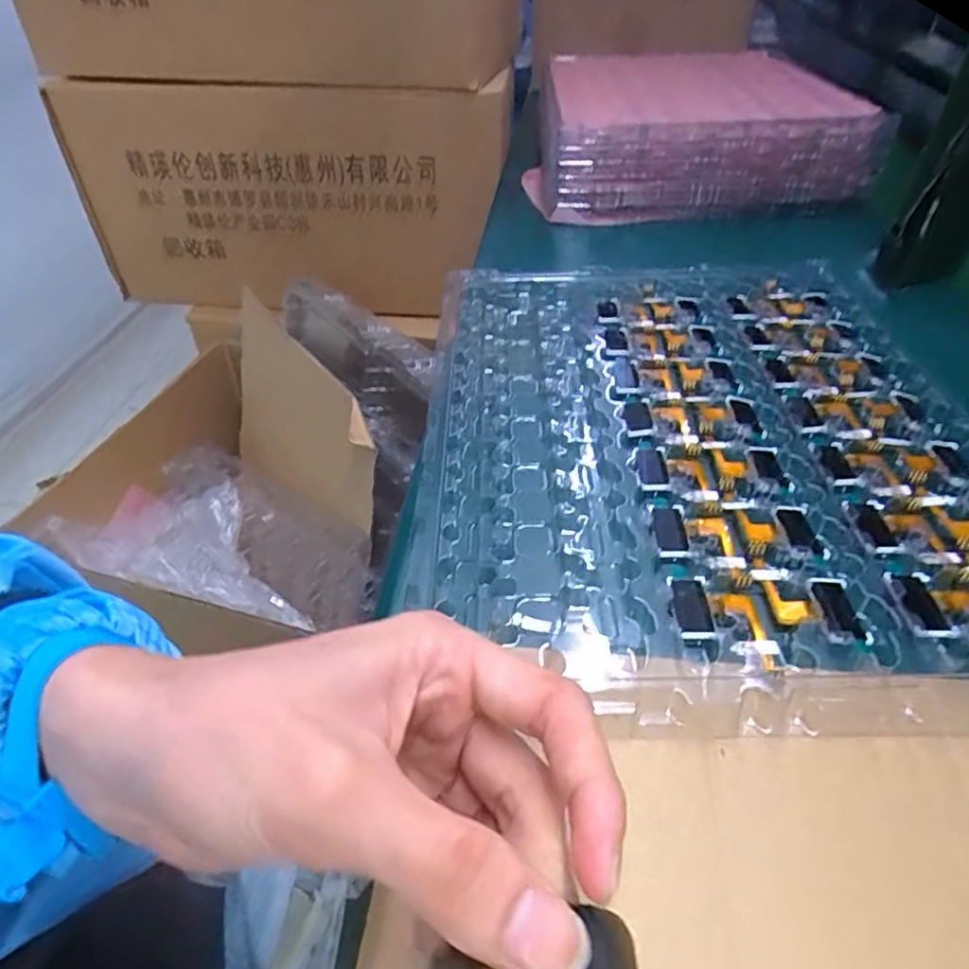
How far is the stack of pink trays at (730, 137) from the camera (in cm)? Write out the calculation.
Edges: (539, 139), (892, 130)
Real size ~ 39.6 cm
Apparent size = sqrt((892 - 539)**2 + (139 - 130)**2) = 353 px
Focal length ~ 640 px
Distance from the camera = focal length * real size / apparent size = 640 * 39.6 / 353 = 71.8 cm
